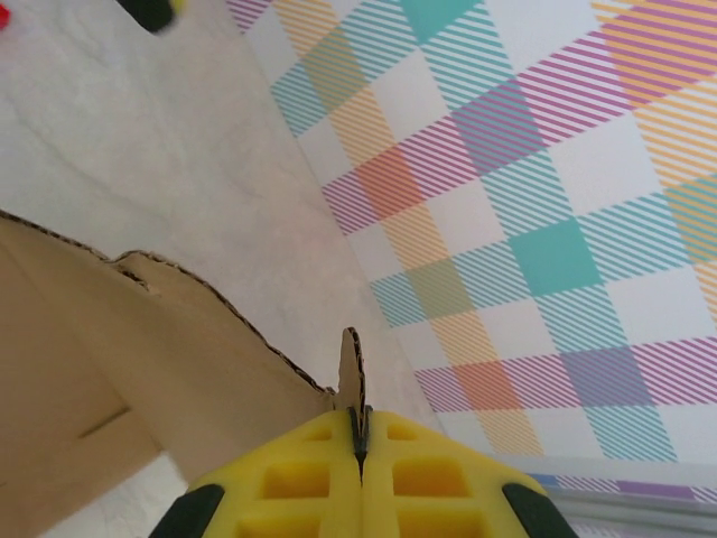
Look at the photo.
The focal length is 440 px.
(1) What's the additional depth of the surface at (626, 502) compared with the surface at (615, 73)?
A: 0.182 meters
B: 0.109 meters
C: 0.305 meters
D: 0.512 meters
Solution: A: 0.182 meters
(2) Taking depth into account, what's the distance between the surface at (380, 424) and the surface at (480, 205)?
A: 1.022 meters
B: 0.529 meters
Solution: B: 0.529 meters
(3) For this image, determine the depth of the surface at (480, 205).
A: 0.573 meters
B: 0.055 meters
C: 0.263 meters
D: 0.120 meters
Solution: A: 0.573 meters
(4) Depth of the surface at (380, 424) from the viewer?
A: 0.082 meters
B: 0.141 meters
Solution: A: 0.082 meters
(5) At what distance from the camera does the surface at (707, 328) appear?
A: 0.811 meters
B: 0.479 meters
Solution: B: 0.479 meters
